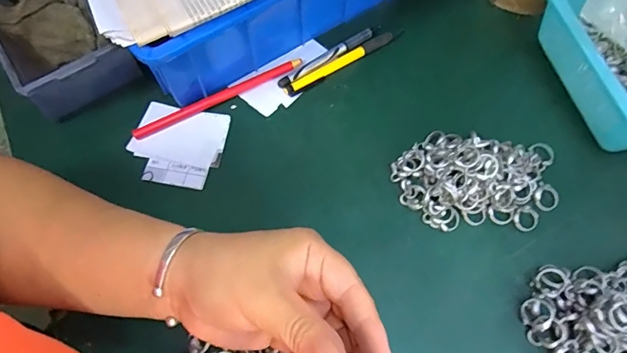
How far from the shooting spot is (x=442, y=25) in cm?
43.3

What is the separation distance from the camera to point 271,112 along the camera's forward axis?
0.387 m

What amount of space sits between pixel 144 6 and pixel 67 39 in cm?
10.7

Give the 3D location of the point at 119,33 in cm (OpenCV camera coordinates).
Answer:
(-14.4, -10.6, 30.5)

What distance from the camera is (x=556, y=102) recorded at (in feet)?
1.279

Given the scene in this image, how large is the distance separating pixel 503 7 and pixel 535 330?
0.320m

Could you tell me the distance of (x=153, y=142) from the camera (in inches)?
14.64

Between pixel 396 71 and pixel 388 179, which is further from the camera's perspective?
pixel 396 71

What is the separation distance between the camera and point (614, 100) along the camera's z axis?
1.076 feet

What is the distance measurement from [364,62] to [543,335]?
278 mm

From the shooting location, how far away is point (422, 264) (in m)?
0.330

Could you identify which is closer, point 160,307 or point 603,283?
point 160,307

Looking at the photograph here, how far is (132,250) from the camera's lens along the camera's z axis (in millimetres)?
233

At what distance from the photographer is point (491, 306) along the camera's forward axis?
0.316 m

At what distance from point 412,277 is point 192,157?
0.700 feet

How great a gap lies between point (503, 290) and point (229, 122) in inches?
10.66

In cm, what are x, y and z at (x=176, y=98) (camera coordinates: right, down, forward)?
(-12.8, -7.2, 38.4)

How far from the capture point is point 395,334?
0.316m

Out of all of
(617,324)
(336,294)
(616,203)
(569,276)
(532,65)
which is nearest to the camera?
(336,294)

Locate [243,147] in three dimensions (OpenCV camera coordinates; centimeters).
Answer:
(-6.3, -2.6, 37.1)

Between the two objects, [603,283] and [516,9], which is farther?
[516,9]

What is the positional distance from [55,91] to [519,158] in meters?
0.396

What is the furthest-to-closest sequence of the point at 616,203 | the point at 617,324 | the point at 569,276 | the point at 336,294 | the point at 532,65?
the point at 532,65 > the point at 616,203 > the point at 569,276 > the point at 617,324 > the point at 336,294
